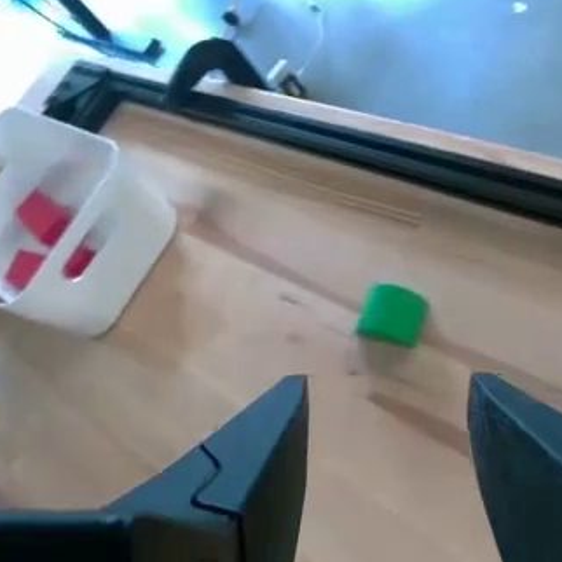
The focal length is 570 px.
* **fingers to the small green round block forward along the gripper's pointing direction:** 211 mm
